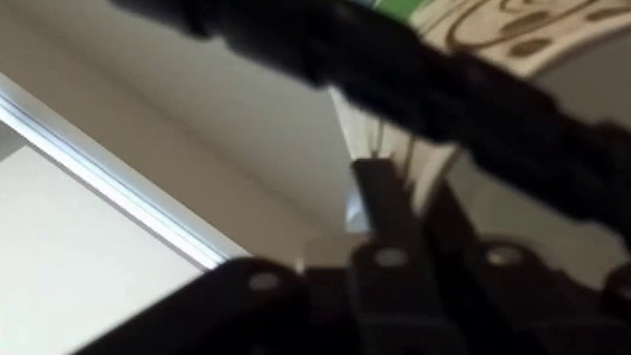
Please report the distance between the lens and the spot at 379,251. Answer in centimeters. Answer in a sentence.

Relative to the camera, the spot at 379,251 sits at a depth of 13.0 centimeters.

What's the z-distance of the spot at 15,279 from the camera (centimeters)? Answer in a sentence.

The spot at 15,279 lies at roughly 147.7 centimeters from the camera.

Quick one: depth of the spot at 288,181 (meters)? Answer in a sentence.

The spot at 288,181 is at a depth of 2.045 meters.

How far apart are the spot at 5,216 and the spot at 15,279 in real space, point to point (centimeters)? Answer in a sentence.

The spot at 5,216 and the spot at 15,279 are 14.4 centimeters apart.

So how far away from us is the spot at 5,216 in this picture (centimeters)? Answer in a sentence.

Relative to the camera, the spot at 5,216 sits at a depth of 156.5 centimeters.

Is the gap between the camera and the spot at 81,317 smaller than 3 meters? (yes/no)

yes

